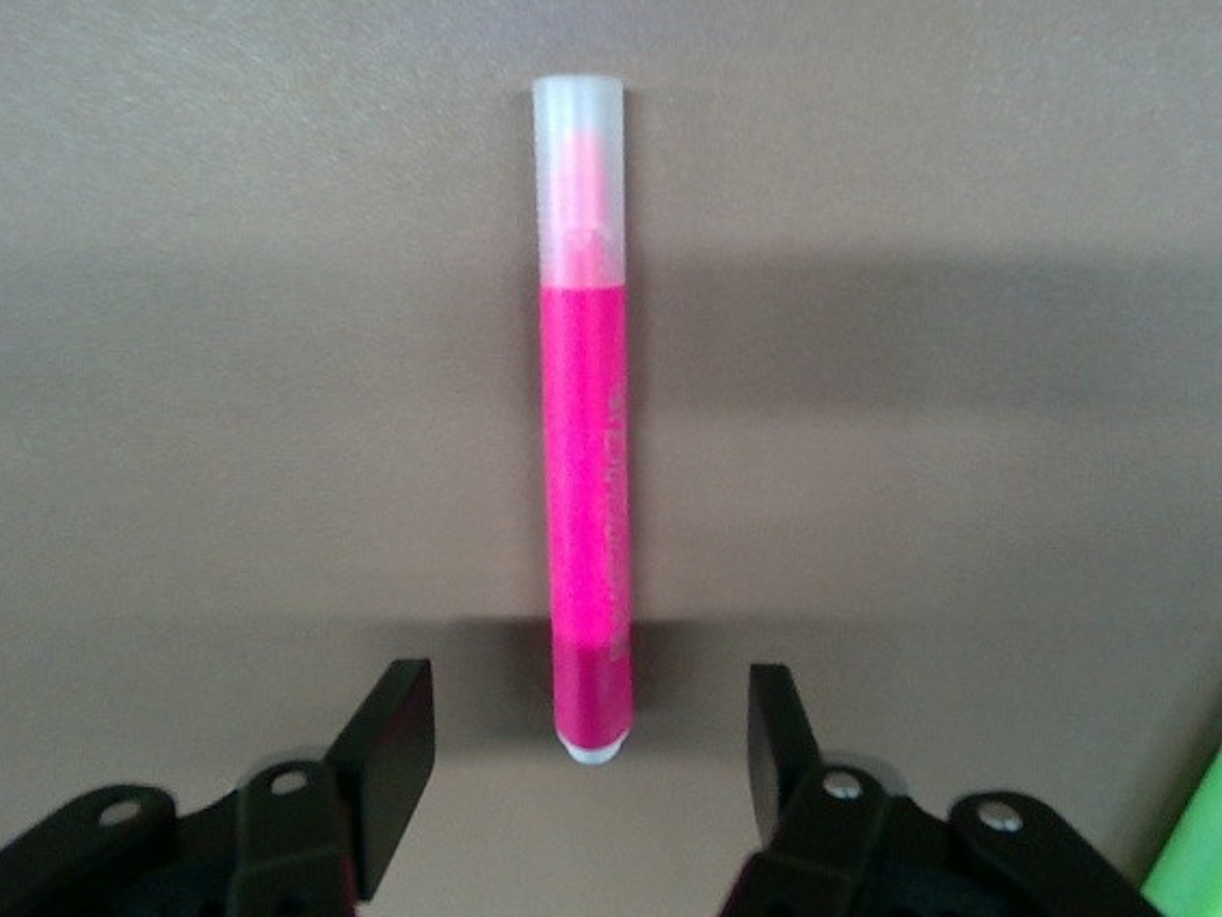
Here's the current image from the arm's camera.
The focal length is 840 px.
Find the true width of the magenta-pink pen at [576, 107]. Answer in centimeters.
1.5cm
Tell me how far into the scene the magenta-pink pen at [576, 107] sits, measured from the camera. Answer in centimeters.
Approximately 14.4cm.
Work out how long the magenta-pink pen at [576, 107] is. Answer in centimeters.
13.1cm.
